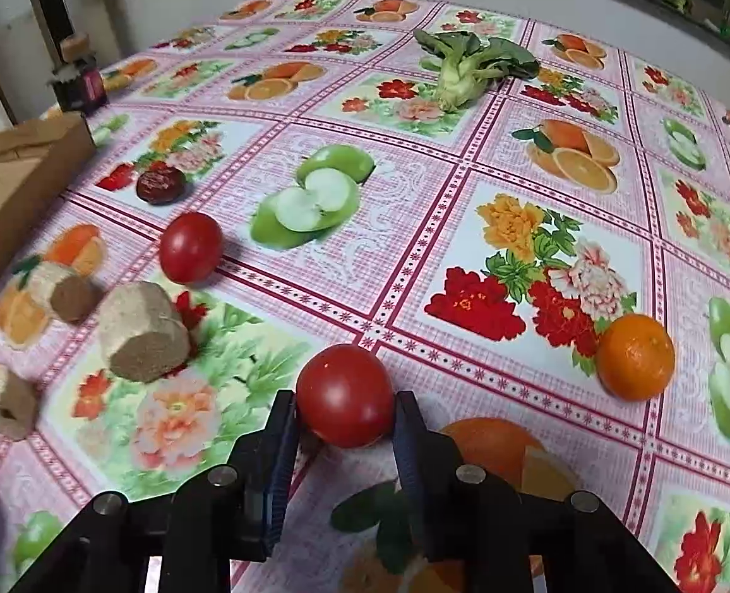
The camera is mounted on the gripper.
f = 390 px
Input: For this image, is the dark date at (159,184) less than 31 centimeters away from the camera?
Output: yes
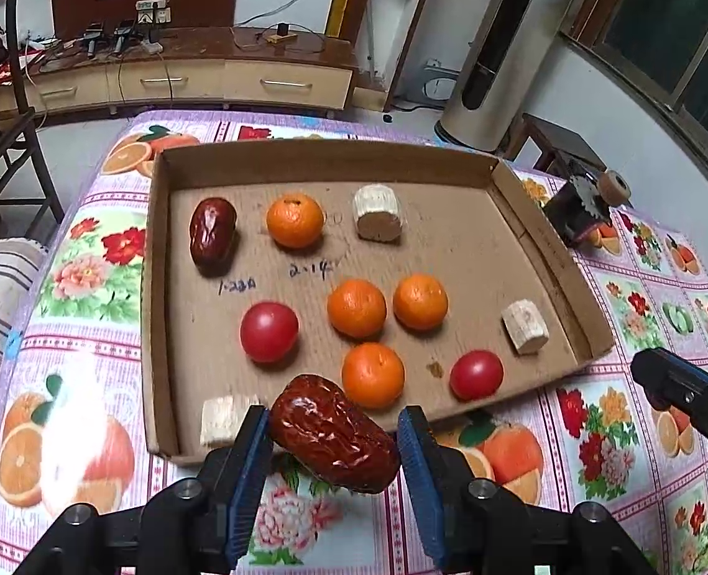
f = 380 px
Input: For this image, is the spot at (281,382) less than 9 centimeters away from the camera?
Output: no
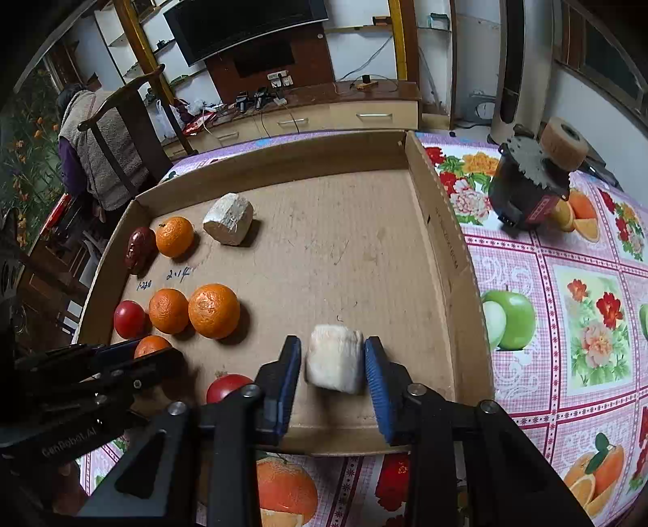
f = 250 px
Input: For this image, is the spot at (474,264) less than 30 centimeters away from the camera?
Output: yes
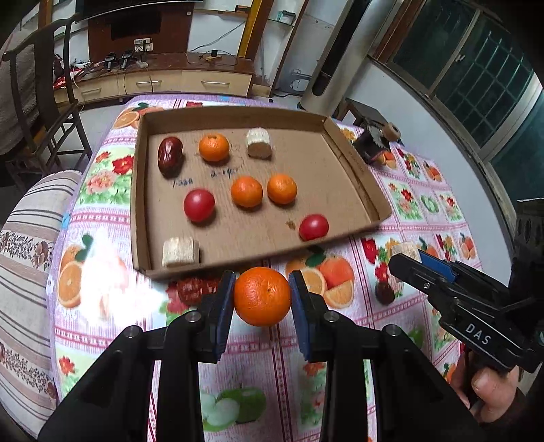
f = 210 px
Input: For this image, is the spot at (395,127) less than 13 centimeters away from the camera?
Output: no
